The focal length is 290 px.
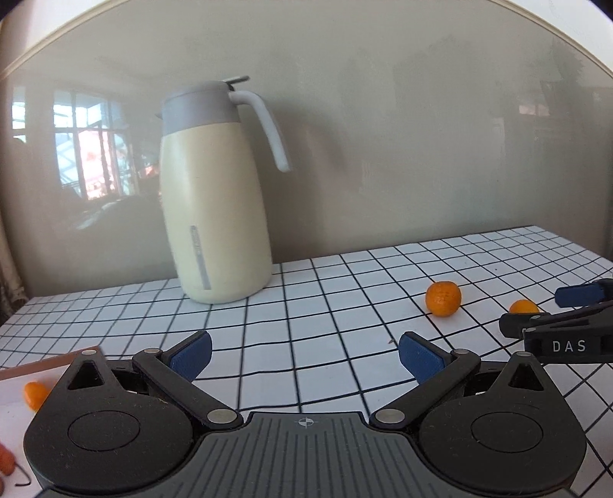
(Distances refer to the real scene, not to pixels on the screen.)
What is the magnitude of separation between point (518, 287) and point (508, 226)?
0.308 metres

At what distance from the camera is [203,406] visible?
6.4cm

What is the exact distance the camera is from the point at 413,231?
0.497m

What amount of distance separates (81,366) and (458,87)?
61.7 centimetres

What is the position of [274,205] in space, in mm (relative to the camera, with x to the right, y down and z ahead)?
(-52, -95, 454)

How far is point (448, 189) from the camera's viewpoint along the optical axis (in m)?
0.477

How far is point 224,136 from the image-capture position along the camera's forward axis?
293mm

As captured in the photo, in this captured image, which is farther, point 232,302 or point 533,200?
point 533,200

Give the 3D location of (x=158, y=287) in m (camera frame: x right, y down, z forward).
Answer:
(-0.233, 0.036, 0.410)

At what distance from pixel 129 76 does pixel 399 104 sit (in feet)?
1.535

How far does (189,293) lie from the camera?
0.350m

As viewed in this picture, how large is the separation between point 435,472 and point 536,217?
0.735 m

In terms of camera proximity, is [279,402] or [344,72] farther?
[344,72]

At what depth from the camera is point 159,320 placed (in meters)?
0.323

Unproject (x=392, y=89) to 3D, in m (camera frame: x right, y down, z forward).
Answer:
(0.146, -0.296, 0.406)

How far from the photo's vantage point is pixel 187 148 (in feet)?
0.928

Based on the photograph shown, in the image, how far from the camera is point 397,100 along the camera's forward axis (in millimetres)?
413

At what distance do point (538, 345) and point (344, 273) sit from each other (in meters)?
0.282

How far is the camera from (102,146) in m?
0.377

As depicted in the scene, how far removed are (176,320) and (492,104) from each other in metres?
0.671

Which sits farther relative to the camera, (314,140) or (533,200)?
(533,200)

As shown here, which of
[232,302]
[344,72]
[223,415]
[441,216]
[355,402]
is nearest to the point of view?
[223,415]

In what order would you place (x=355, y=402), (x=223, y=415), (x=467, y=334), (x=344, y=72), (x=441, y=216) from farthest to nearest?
(x=441, y=216), (x=344, y=72), (x=467, y=334), (x=355, y=402), (x=223, y=415)
